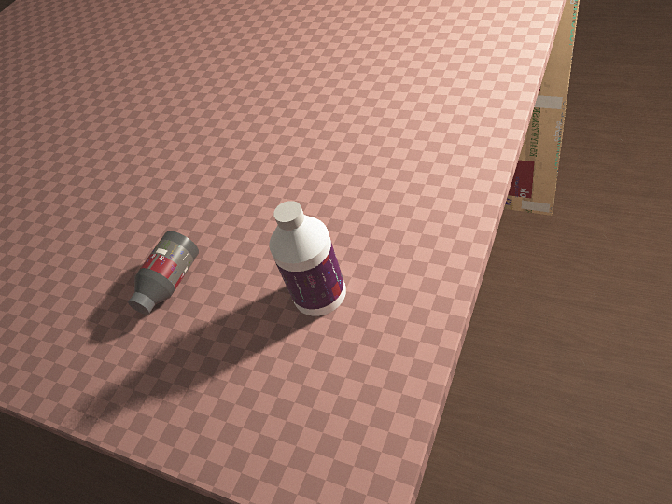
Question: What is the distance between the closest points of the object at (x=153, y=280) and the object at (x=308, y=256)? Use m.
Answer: 0.15

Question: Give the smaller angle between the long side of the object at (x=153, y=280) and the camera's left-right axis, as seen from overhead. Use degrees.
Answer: 68

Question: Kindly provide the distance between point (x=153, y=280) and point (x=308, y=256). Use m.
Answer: 0.23

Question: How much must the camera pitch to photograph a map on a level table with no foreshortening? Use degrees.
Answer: 41

